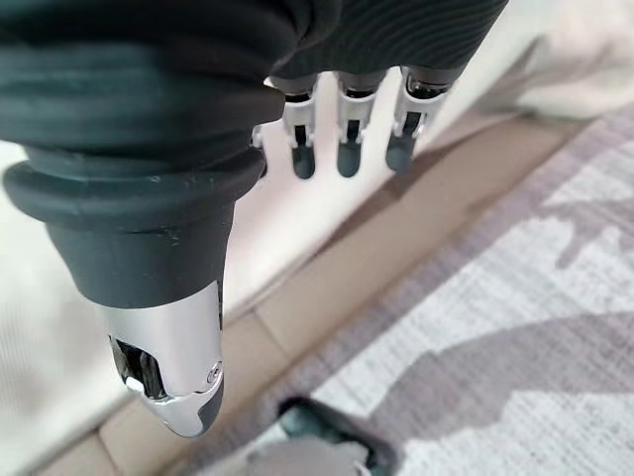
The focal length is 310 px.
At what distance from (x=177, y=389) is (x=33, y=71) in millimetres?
62

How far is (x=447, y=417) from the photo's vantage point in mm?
510

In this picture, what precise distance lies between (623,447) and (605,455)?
0.109ft

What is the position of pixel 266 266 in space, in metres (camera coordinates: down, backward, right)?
(0.014, -0.329, -0.039)

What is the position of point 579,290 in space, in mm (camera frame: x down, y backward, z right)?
(67, -565, 498)

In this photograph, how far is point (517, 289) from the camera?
578 mm

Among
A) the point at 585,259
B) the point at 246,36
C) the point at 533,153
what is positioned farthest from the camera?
the point at 585,259

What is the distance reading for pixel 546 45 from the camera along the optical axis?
329 mm

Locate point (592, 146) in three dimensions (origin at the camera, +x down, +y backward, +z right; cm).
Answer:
(-22.4, -65.2, 60.8)

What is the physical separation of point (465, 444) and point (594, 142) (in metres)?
0.67

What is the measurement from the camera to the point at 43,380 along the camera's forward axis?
10.63 inches

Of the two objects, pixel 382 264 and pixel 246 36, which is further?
pixel 382 264

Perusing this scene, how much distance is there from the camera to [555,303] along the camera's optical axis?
56.2 centimetres

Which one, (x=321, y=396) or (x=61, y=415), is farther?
(x=321, y=396)

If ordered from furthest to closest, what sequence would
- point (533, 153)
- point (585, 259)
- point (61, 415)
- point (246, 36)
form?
point (585, 259)
point (533, 153)
point (61, 415)
point (246, 36)

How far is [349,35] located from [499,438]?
61.0 cm

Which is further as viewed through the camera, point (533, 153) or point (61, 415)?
point (533, 153)

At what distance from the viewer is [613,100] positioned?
1.347 feet

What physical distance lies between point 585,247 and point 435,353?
1.171ft

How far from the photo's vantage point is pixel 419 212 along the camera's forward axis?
390 millimetres

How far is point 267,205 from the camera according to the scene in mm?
301

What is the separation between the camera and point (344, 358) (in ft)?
1.84

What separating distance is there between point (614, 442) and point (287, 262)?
587 millimetres
